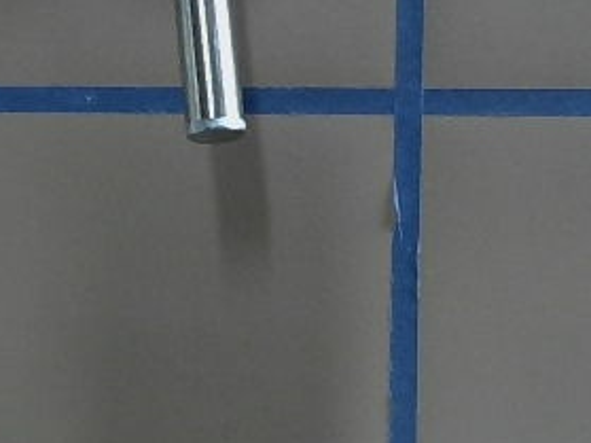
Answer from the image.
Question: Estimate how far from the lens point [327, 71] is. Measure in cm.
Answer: 35.4

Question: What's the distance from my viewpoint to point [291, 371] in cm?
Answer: 35.6

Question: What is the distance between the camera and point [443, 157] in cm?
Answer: 34.8

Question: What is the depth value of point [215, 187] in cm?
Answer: 36.0

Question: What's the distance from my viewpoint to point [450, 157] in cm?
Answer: 34.8

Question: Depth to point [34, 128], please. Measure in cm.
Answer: 37.0

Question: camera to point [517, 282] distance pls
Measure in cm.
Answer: 34.4

